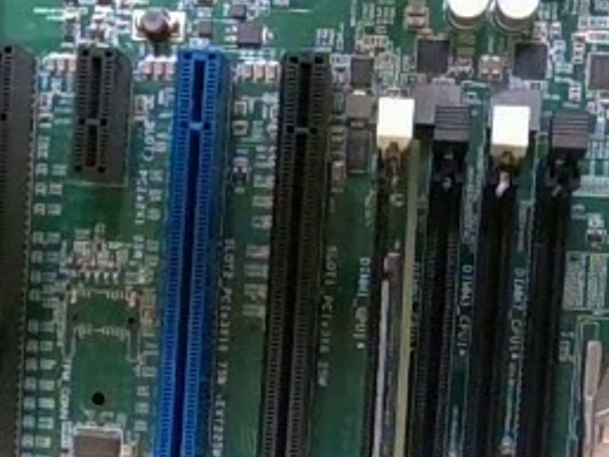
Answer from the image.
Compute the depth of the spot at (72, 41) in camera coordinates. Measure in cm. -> 19.6
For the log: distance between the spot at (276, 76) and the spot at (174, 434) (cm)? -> 7.4
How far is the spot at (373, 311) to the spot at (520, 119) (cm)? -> 4.6
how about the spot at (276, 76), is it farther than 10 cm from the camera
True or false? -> true
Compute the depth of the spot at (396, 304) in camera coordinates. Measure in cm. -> 18.2
